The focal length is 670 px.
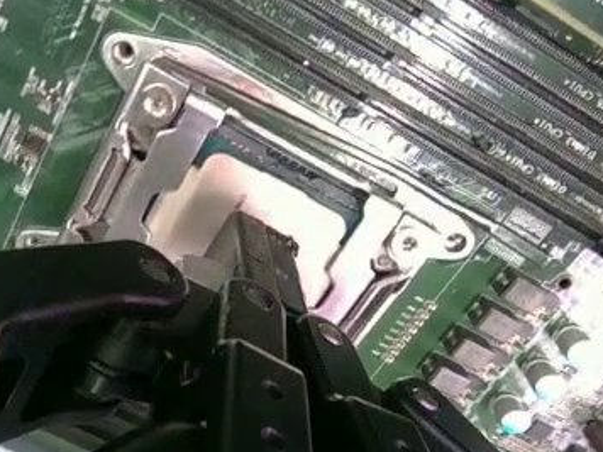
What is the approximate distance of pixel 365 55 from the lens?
0.159 metres

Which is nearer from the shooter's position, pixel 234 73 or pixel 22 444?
pixel 234 73

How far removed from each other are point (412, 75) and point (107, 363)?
9.7 centimetres

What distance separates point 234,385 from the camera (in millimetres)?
90

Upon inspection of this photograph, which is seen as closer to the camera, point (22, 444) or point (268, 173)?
point (268, 173)

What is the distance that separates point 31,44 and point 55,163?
1.13 inches

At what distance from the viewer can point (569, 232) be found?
0.588 feet

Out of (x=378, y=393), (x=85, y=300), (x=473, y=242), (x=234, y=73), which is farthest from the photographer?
(x=473, y=242)

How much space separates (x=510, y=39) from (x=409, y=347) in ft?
0.273

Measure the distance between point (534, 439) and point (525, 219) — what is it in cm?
7.1

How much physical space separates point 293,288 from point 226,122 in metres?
0.043

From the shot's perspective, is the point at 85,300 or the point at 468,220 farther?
the point at 468,220

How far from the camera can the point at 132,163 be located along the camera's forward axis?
0.160 m

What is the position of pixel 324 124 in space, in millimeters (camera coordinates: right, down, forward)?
(5, -24, 164)

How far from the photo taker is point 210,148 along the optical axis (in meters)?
0.160

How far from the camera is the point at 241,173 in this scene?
0.530 ft

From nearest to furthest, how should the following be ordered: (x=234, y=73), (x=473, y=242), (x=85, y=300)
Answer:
(x=85, y=300), (x=234, y=73), (x=473, y=242)

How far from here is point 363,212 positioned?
0.169 m

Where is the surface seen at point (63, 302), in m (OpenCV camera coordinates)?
(-0.034, 0.011, 0.092)

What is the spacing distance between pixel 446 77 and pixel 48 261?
10.3 centimetres

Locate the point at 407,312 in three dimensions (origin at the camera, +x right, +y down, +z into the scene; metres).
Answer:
(0.028, 0.024, 0.187)

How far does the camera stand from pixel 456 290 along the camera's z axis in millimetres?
186

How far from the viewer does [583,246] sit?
182 millimetres
